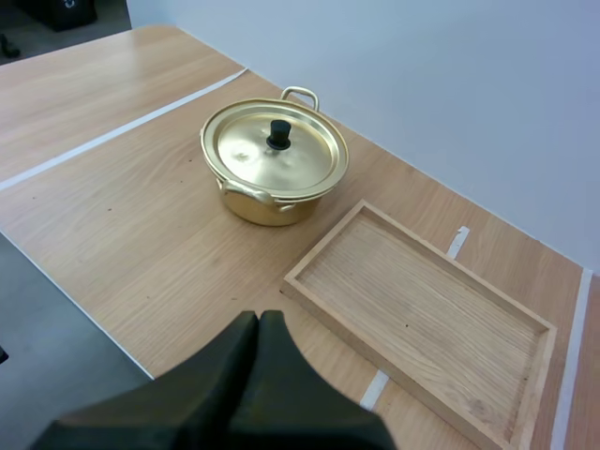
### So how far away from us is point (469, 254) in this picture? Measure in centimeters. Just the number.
46.7

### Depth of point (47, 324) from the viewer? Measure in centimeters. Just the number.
102.5

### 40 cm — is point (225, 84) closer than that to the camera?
no

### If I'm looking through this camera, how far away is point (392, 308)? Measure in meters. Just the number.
0.387

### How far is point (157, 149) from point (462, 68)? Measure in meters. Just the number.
0.402

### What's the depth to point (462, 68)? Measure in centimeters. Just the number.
44.2

